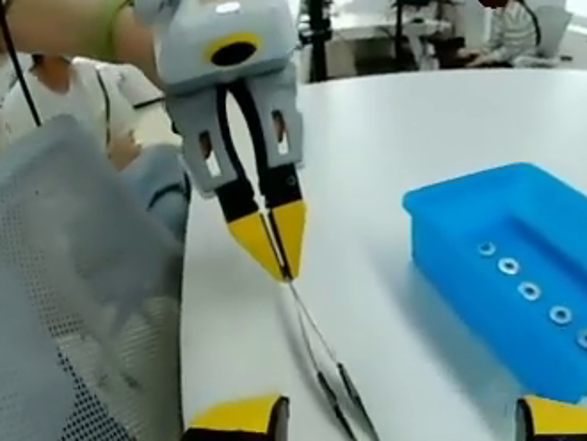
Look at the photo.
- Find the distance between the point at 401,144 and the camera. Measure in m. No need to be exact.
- Its depth is about 0.43 m.
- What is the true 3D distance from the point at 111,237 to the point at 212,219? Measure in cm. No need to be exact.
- Close to 11 cm.
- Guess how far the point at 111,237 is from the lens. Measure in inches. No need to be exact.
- 11 in from the camera.
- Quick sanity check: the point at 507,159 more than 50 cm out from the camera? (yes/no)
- no
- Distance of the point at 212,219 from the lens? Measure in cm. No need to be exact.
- Roughly 35 cm.
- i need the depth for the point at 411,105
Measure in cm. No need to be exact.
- The point at 411,105 sits about 56 cm away.
